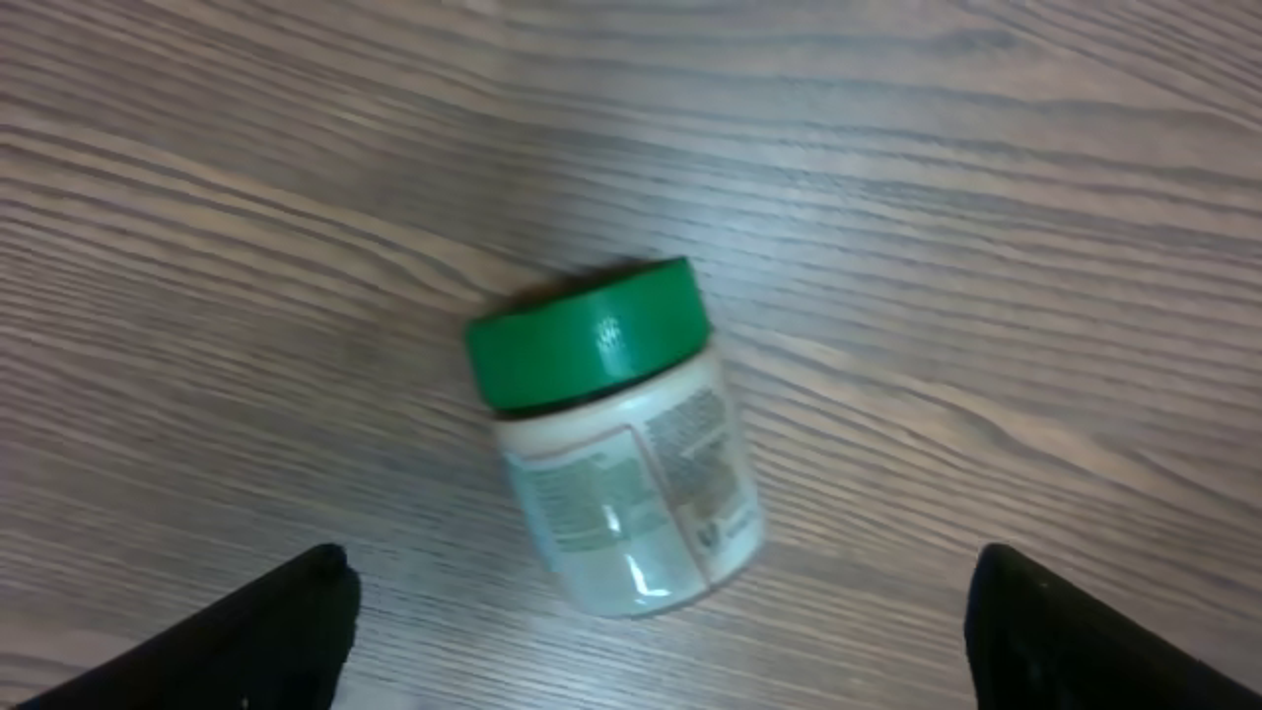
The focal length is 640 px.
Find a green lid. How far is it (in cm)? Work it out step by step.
Location: (572, 346)
Endpoints: (475, 375), (703, 304)
Size in pixels = √((703 - 475)² + (375 - 304)²) = 239 px
True size ≈ 6.3 cm
Depth = focal length · true size / size in pixels = 640 · 6.3 / 239 = 16.9 cm
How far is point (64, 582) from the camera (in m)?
0.213
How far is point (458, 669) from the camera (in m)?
0.231
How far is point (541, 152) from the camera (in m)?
0.205
